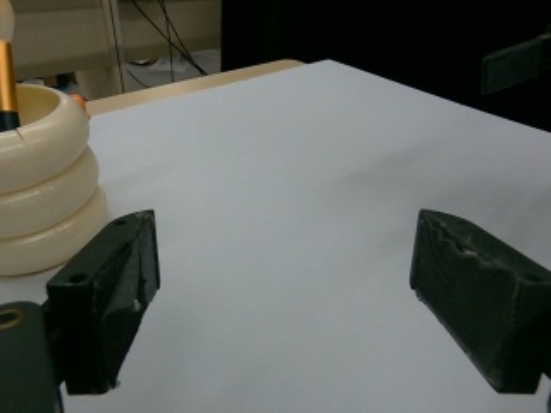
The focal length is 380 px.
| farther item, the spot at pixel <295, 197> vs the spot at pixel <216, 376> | The spot at pixel <295, 197> |
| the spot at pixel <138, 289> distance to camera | 8cm |
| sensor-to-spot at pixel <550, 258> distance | 27cm |
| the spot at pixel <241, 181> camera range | 37cm |
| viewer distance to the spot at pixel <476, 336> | 8cm |
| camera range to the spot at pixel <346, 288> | 26cm |
